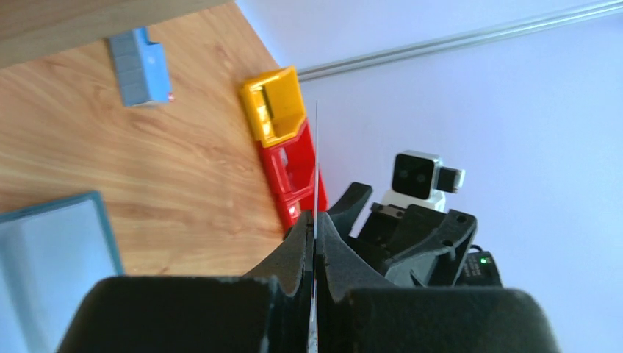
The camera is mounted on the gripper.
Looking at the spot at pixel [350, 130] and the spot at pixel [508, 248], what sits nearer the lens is the spot at pixel [508, 248].
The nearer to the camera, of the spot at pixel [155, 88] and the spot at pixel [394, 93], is the spot at pixel [155, 88].
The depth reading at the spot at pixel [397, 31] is 805mm.
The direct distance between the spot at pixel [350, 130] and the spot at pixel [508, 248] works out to 491mm.
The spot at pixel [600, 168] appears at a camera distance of 734mm.
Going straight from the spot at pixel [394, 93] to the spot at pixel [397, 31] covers 158mm.
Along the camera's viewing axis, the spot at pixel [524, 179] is 762mm out.
